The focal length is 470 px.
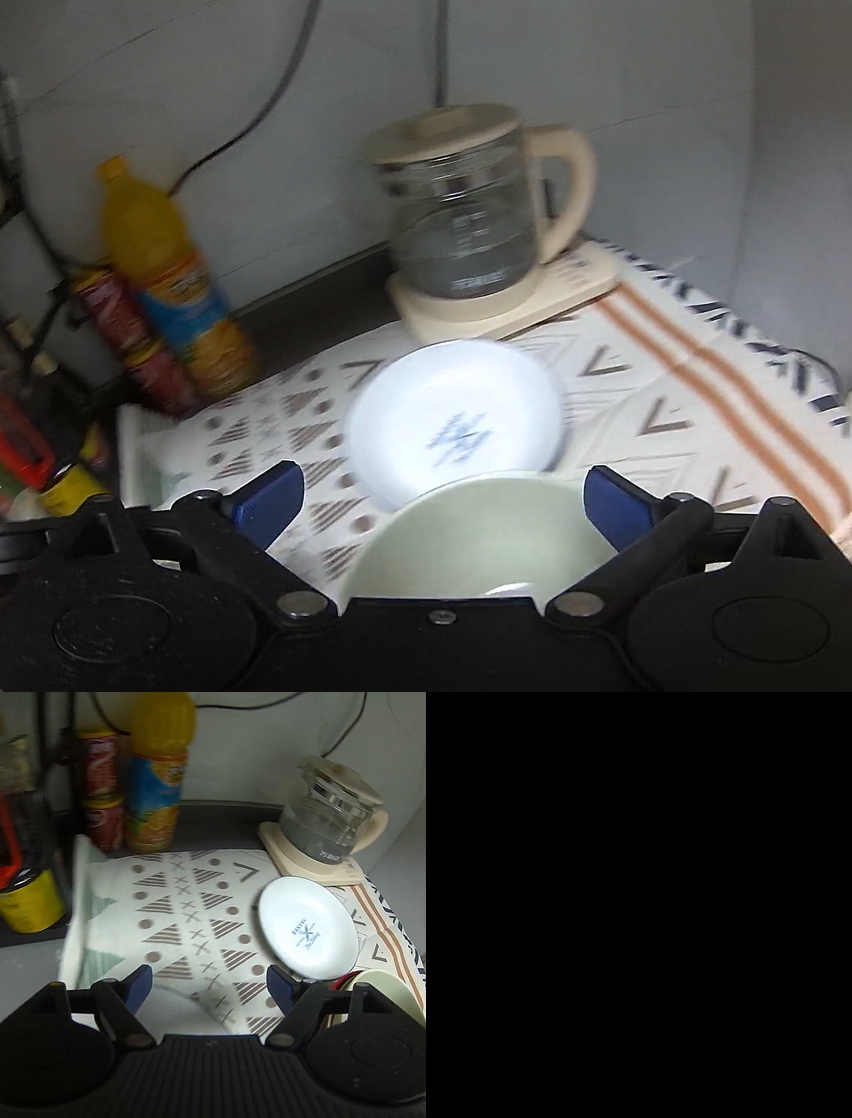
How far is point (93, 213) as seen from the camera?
0.40 meters

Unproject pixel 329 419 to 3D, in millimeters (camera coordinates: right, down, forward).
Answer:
(-91, 68, 431)

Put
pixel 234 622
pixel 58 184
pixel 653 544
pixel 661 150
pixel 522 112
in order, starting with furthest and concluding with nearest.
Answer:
1. pixel 661 150
2. pixel 522 112
3. pixel 58 184
4. pixel 653 544
5. pixel 234 622

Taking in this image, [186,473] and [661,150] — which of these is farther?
[661,150]

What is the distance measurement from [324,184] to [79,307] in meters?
0.30

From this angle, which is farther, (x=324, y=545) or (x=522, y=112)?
(x=522, y=112)

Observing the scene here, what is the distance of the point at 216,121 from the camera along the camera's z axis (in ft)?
1.34

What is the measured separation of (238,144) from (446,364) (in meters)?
0.32

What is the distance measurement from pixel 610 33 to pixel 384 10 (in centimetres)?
32.2

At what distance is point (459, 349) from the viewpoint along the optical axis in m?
0.42

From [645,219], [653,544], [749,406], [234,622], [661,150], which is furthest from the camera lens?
[645,219]

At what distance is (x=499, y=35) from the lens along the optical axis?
1.535 ft

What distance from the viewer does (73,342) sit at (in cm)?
42.5

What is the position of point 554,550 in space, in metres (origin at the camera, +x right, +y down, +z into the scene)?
(0.069, 0.111, 0.233)

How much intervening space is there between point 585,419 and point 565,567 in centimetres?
15.3

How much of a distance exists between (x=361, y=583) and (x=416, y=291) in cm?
29.7

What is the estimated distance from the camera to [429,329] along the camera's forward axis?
45.5 cm

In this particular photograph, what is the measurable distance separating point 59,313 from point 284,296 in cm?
27.2

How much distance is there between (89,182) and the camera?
0.38 m

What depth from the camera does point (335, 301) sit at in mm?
553

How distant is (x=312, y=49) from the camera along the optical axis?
0.41 meters

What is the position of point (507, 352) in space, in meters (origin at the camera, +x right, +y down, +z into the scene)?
(0.069, 0.005, 0.397)
